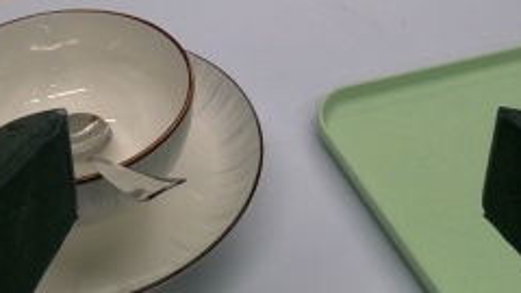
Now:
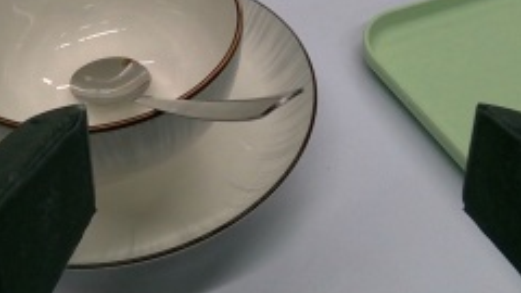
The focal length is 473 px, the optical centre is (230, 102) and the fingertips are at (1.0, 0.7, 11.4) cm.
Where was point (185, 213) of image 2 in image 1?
[126, 268]
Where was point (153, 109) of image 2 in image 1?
[96, 172]
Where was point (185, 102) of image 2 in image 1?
[123, 169]
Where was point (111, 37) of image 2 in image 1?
[79, 96]
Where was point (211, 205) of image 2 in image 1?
[152, 261]
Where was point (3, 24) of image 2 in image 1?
out of view
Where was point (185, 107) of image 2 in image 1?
[121, 174]
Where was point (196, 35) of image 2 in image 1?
[156, 99]
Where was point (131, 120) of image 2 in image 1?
[78, 179]
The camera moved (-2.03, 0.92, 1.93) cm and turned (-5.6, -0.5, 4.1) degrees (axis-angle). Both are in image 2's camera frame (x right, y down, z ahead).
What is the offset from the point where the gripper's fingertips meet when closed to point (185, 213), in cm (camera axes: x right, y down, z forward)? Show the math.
Match in image 1: (126, 268)
Lens distortion: small
Without the rotation = (126, 268) rotated by (5.6, 0.5, -4.1) degrees = (143, 224)
Disparity in x = 143 - 185 = -42 px
Pixels from centre = 143 - 230 = -87 px
Depth = (focal length * move right - pixels from centre * move ahead) / disparity = (473 * (-2.03) - (-87) * 1.93) / (-42) = (-960.19 - (-167.91)) / (-42) = -792.28 / (-42) = 18.9 cm
Right of the camera = (x - centre x) * depth / focal length = (185 - 230) * 18.9 / 473 = -1.8 cm
Down from the camera = (y - centre y) * depth / focal length = (213 - 102) * 18.9 / 473 = 4.4 cm
Offset = (right, down, depth) - fingertips = (-1.8, 4.4, 18.9) - (1.0, 0.7, 11.4) = (-2.8, 3.7, 7.5) cm
Is that point where the fingertips would close? no
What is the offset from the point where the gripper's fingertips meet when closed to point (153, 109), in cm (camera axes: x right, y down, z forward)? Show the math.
Match in image 1: (96, 172)
Lens distortion: small
Without the rotation = (96, 172) rotated by (5.6, 0.5, -4.1) degrees = (105, 134)
Disparity in x = 105 - 153 = -48 px
Pixels from centre = 105 - 230 = -125 px
Depth = (focal length * move right - pixels from centre * move ahead) / disparity = (473 * (-2.03) - (-125) * 1.93) / (-48) = (-960.19 - (-241.25)) / (-48) = -718.94 / (-48) = 15.0 cm
Right of the camera = (x - centre x) * depth / focal length = (153 - 230) * 15.0 / 473 = -2.4 cm
Down from the camera = (y - centre y) * depth / focal length = (109 - 102) * 15.0 / 473 = 0.2 cm
Offset = (right, down, depth) - fingertips = (-2.4, 0.2, 15.0) - (1.0, 0.7, 11.4) = (-3.4, -0.5, 3.6) cm
Is that point where the fingertips would close? no
